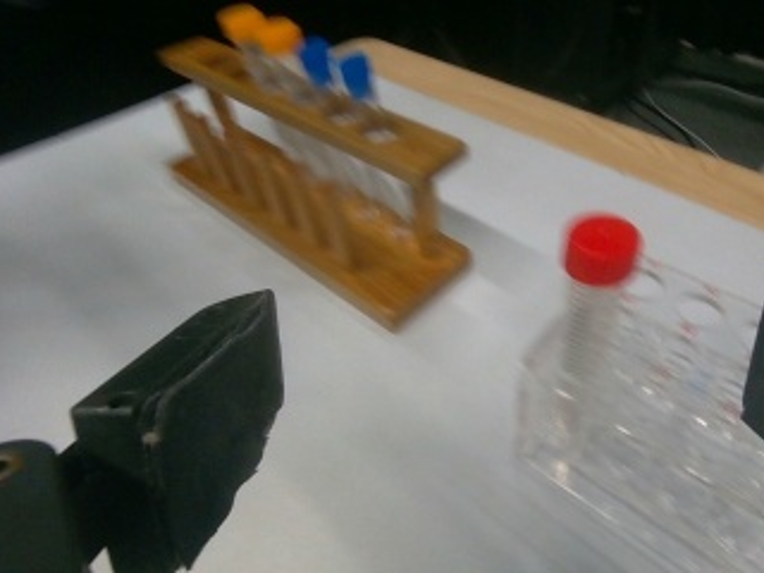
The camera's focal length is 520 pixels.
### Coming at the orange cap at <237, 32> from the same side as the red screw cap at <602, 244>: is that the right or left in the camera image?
right

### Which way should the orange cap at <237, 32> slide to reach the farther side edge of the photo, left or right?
right

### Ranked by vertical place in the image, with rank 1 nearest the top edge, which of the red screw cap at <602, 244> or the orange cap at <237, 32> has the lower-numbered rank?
the orange cap

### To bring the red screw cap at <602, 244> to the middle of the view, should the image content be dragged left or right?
left

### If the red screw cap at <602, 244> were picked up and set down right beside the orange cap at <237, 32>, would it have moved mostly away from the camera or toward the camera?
away from the camera

